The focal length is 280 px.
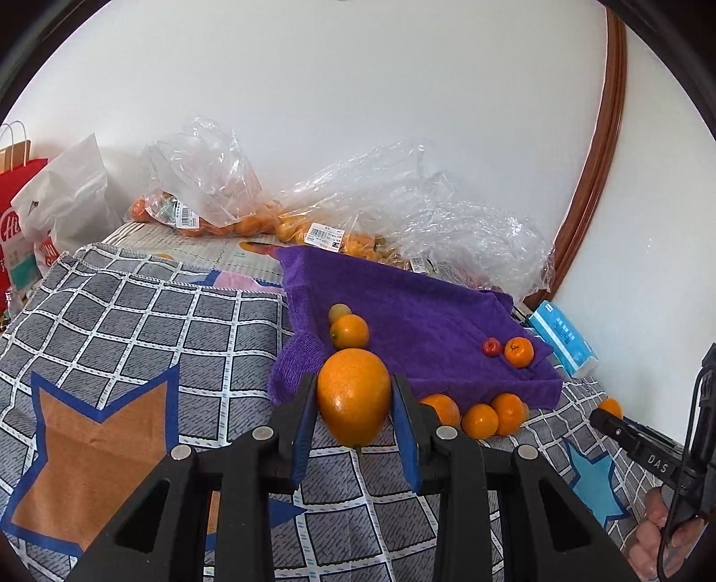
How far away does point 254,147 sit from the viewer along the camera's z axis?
1.285 ft

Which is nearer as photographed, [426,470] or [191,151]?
[426,470]

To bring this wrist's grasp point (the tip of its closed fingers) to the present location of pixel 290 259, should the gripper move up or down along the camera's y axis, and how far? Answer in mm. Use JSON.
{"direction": "up", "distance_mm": 93}

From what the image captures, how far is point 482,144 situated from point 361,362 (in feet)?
1.849

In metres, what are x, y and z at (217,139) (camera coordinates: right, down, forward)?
(-0.145, -0.184, 0.228)

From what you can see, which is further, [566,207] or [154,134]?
[566,207]

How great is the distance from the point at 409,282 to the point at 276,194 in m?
0.263

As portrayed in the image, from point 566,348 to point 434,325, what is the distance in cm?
28.5

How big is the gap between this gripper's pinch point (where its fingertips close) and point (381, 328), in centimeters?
16.5

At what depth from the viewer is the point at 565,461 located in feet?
0.656

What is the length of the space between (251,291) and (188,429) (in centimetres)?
16.9

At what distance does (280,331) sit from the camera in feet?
0.768

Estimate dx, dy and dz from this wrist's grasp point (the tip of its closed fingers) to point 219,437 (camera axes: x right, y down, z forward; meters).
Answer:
(-0.078, 0.039, 0.005)

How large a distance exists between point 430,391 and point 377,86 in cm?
48.4

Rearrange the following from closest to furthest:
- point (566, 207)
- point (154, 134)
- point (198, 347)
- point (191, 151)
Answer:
point (198, 347)
point (191, 151)
point (154, 134)
point (566, 207)

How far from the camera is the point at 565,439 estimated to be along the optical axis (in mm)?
229

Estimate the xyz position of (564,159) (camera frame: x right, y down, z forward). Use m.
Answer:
(0.550, -0.395, 0.474)

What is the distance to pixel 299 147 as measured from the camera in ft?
1.335

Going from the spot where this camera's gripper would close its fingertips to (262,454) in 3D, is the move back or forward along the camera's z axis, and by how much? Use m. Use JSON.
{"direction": "back", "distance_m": 0.062}

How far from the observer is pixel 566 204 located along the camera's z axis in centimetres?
55.3

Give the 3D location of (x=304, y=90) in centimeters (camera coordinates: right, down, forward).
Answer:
(-8.1, -37.2, 35.0)

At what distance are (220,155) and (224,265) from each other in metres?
0.128

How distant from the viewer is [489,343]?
32.3 centimetres

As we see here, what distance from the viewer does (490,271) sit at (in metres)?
0.449

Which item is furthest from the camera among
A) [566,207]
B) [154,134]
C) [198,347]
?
[566,207]

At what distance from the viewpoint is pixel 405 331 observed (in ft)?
1.002
